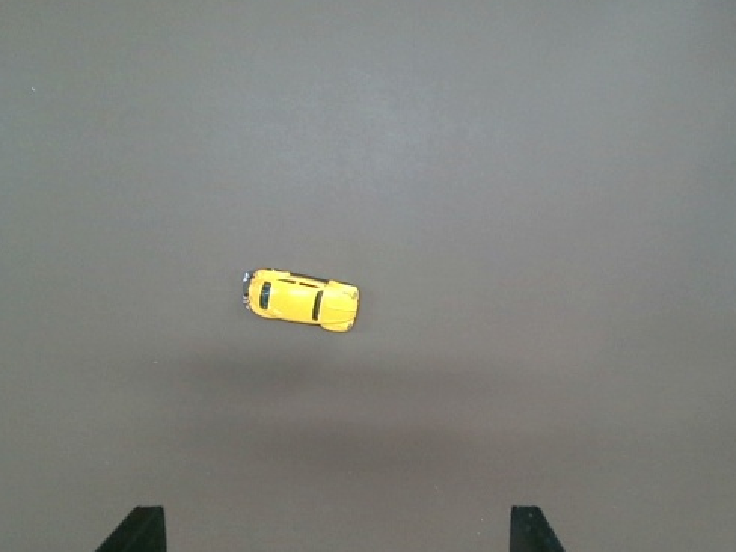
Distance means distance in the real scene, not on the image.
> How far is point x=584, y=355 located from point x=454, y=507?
0.210 m
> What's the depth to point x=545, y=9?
0.555 m
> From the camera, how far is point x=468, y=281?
0.582 m
